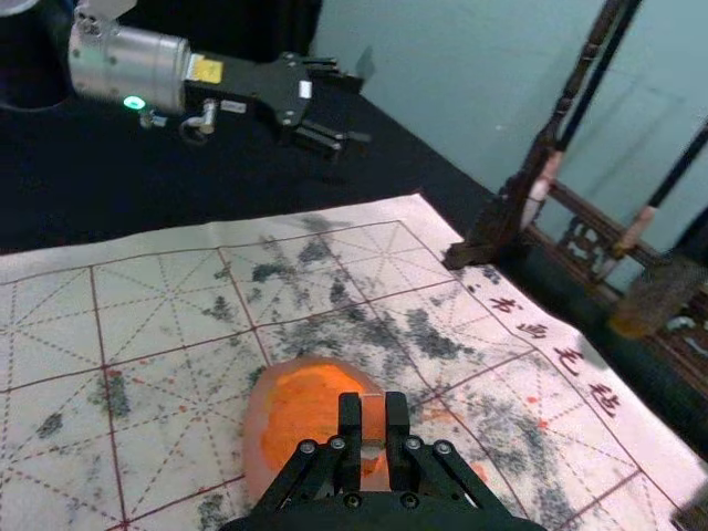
What distance separates pixel <665, 23> from pixel <439, 298> in cm? Round it. Answer in JSON.
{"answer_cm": 30}

Compute the norm of the vector from pixel <544, 303> to pixel <659, 156>. Measure in cm. Round it. Answer in JSON.
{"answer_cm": 17}

camera to pixel <201, 194> longer than camera to pixel <439, 298>? Answer in JSON.
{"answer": true}

Give me the direct distance from pixel <309, 272> to pixel <201, 194>. Measure in cm. Round it. Answer in JSON.
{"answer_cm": 15}

I need to know which is nearer the camera, pixel <544, 303> or pixel <284, 197>. Answer in JSON.
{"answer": "pixel <544, 303>"}

What's the z-distance of pixel <309, 272> from the camera in cm? Round it. Answer in JSON.
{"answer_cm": 38}

What's the distance from my viewpoint to pixel <659, 156> in cm? Round it. Answer in JSON.
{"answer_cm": 39}

Please verify whether the lens is less than 20 cm from pixel <665, 23>. Answer in JSON.
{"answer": false}

